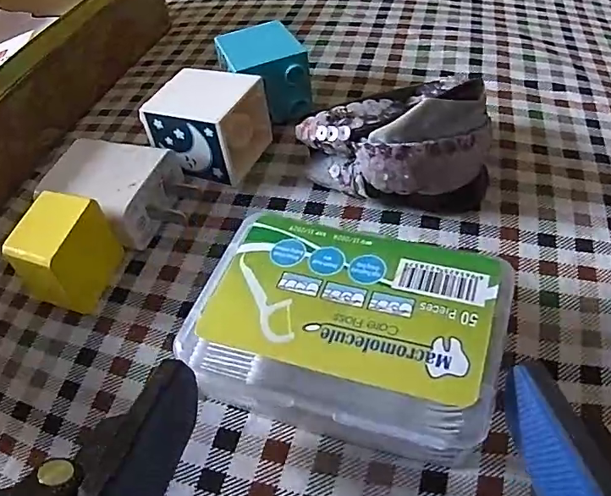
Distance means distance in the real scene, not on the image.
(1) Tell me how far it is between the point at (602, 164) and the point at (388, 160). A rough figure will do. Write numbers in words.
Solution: Ten centimetres
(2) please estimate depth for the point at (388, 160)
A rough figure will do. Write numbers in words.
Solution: Sixteen centimetres
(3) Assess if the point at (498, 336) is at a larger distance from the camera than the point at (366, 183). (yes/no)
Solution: No
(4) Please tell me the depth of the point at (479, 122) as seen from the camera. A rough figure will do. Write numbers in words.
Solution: Fifteen centimetres
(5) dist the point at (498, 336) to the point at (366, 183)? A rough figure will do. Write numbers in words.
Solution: Seven centimetres
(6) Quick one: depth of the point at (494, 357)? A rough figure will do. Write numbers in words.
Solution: Eleven centimetres
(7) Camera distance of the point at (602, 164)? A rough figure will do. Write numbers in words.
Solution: Eighteen centimetres
